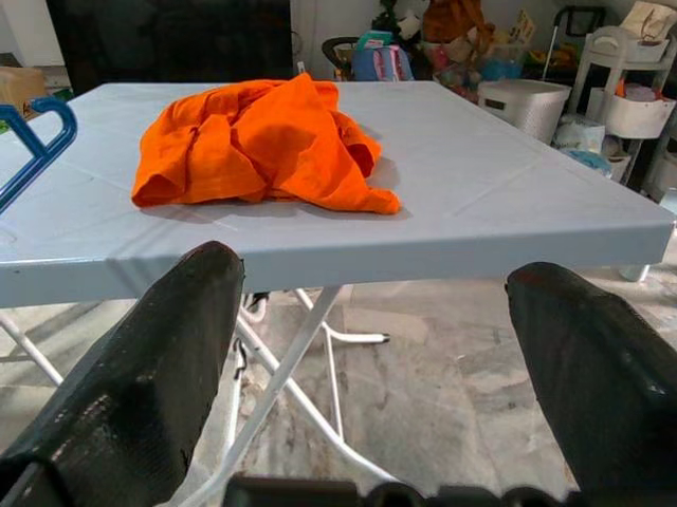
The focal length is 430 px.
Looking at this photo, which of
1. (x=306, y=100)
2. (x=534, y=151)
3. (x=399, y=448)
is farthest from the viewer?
(x=399, y=448)

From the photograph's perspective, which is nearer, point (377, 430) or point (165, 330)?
point (165, 330)

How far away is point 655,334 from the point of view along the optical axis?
6.7 centimetres

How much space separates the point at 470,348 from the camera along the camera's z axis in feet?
4.141

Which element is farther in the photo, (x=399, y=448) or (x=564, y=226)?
(x=399, y=448)

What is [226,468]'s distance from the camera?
776 millimetres

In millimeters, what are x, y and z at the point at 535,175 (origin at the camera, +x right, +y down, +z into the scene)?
(222, -82, 476)

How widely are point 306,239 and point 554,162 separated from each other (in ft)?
1.127

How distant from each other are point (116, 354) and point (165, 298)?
1.4 cm

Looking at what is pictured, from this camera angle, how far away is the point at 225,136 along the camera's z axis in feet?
1.279

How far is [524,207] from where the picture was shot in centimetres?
40.4

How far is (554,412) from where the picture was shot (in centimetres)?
8.4

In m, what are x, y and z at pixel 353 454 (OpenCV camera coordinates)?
(0.034, 0.402, 0.840)

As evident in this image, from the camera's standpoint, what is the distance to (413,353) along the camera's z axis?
124.7 cm

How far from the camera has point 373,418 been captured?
1061mm

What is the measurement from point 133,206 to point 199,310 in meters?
0.379

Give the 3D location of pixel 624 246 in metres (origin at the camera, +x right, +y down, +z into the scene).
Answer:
(0.253, -0.003, 0.374)

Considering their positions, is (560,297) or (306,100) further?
(306,100)

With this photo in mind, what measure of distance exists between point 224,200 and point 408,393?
2.889ft

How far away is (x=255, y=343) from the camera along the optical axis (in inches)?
26.96

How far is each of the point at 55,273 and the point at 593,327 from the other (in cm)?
36.8

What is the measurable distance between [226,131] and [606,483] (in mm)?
384

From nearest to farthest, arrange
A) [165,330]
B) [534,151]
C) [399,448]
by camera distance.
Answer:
[165,330], [534,151], [399,448]
